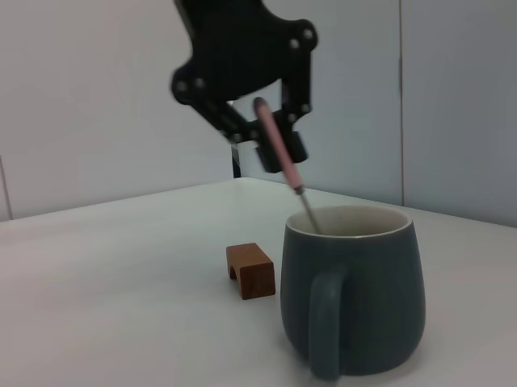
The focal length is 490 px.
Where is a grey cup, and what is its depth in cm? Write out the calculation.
Position in the image: (352, 298)
Edge pixels: (281, 298), (422, 285)
Size in pixels = √((422 - 281)² + (298 - 285)²) = 142 px
Actual size ≈ 8.4 cm
Distance = focal length × actual size / size in pixels = 490 × 8.4 / 142 = 29.0 cm
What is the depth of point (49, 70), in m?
0.793
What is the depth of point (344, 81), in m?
0.731
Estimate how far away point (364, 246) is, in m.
0.263
